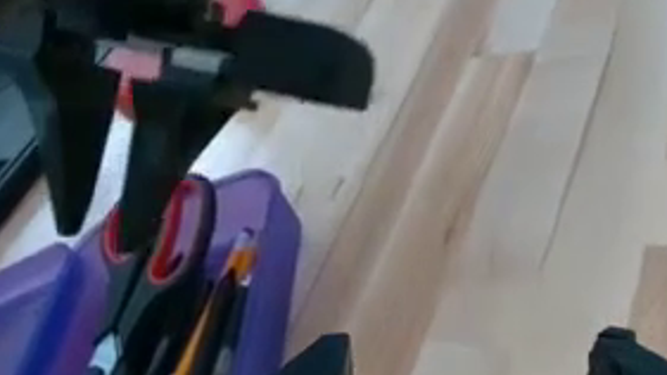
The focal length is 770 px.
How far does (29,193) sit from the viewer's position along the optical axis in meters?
0.632

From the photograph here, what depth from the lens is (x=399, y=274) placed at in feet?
1.230

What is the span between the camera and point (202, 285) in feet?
1.381

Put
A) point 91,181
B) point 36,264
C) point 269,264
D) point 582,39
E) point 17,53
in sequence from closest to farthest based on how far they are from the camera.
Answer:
point 17,53 → point 91,181 → point 269,264 → point 582,39 → point 36,264

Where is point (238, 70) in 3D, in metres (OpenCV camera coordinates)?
(-0.032, -0.040, 0.271)

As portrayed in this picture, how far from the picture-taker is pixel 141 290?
41.1cm

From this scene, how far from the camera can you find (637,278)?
30.7cm

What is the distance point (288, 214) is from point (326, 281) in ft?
0.145

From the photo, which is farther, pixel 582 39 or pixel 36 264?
pixel 36 264

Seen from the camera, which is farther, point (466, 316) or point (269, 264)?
point (269, 264)

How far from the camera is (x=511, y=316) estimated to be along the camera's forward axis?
324 mm

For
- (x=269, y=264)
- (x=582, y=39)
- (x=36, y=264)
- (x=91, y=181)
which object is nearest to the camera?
(x=91, y=181)

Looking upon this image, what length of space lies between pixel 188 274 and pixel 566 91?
0.226 metres

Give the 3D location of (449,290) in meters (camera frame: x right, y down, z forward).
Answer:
(0.054, 0.048, 0.352)

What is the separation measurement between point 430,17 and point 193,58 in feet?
0.941

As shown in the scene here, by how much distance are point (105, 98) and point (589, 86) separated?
24.4cm

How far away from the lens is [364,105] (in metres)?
0.295

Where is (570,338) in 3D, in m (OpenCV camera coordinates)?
(0.097, 0.061, 0.303)

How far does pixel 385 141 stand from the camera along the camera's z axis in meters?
0.458

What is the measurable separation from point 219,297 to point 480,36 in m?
0.233

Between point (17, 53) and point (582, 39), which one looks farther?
point (582, 39)

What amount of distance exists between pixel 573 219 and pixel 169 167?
0.180 m

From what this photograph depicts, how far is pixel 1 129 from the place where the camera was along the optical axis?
3157 mm
